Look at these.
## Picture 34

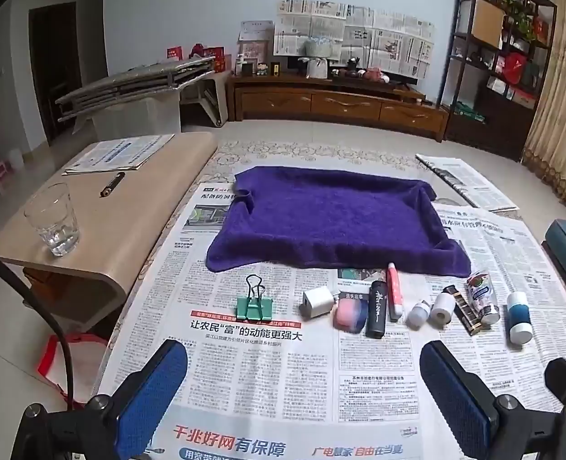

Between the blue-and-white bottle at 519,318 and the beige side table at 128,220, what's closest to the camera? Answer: the blue-and-white bottle
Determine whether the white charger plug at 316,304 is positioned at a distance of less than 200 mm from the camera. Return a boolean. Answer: false
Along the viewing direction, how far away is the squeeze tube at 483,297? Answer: ~300 mm
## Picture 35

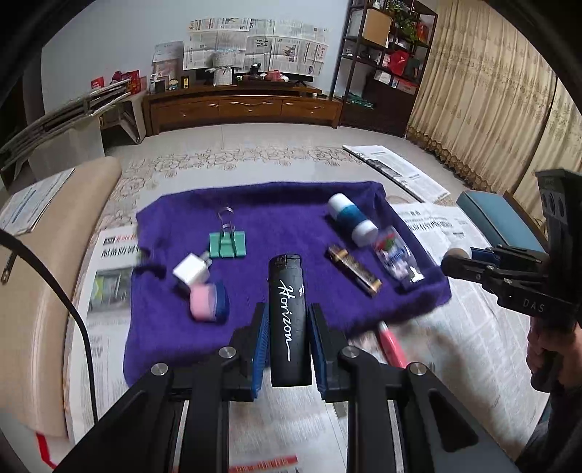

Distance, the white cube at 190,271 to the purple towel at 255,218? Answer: ~126 mm
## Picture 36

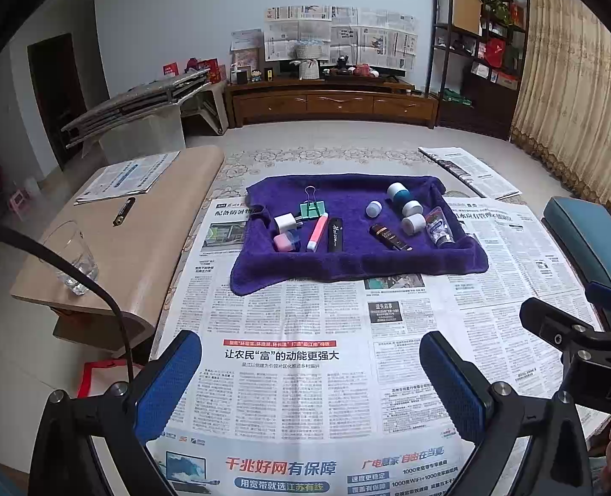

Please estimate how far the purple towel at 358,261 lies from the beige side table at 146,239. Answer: ~328 mm
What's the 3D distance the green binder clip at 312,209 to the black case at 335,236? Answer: ~74 mm
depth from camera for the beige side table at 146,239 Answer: ~365 mm
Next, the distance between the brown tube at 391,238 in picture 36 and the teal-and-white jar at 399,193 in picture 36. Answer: ~102 mm
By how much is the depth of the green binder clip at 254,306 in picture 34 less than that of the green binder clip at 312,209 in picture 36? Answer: 126 mm
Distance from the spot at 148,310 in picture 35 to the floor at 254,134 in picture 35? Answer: ~1748 mm
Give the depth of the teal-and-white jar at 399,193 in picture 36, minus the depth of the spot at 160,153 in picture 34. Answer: -147 mm
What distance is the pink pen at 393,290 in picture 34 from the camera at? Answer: ~327 mm
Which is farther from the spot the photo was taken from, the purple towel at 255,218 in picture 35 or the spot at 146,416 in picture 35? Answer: the purple towel at 255,218 in picture 35
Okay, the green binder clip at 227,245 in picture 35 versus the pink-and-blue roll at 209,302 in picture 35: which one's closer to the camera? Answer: the pink-and-blue roll
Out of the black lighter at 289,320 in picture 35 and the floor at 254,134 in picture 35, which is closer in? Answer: the black lighter
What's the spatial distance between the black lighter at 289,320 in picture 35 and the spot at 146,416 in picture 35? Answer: ~85 mm
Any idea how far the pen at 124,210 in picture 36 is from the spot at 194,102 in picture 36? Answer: ~1874 mm
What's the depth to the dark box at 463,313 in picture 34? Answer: ~302 mm
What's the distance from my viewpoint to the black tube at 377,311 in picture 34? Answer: ~308 mm
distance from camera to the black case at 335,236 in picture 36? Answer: ~394 mm
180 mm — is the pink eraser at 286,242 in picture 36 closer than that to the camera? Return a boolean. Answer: false
